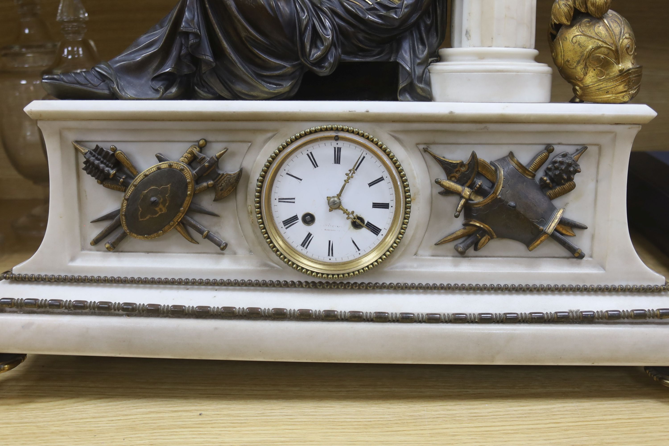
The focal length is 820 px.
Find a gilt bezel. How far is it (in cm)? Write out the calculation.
Pixel: (354, 263)
Endpoints: (258, 222), (411, 201)
Apparent size = √((411 - 258)² + (222 - 201)²) = 154 px
Real size ≈ 11.3 cm
Distance from the camera = focal length · real size / apparent size = 820 · 11.3 / 154 = 60.2 cm
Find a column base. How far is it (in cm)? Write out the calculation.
Pixel: (490, 75)
Endpoints: (429, 74), (551, 77)
Apparent size = √((551 - 429)² + (77 - 74)²) = 122 px
Real size ≈ 9.1 cm
Distance from the camera = focal length · real size / apparent size = 820 · 9.1 / 122 = 61.2 cm
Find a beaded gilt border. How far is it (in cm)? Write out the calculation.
Pixel: (403, 188)
Endpoints: (255, 210), (409, 190)
Apparent size = √((409 - 255)² + (210 - 190)²) = 155 px
Real size ≈ 11.3 cm
Distance from the camera = focal length · real size / apparent size = 820 · 11.3 / 155 = 59.8 cm
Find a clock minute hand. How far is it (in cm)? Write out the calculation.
Pixel: (348, 176)
Endpoints: (337, 197), (361, 154)
Apparent size = √((361 - 337)² + (197 - 154)²) = 49 px
Real size ≈ 3.6 cm
Distance from the camera = focal length · real size / apparent size = 820 · 3.6 / 49 = 60.2 cm
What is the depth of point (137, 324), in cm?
59.8
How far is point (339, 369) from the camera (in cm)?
63.2
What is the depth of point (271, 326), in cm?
59.6
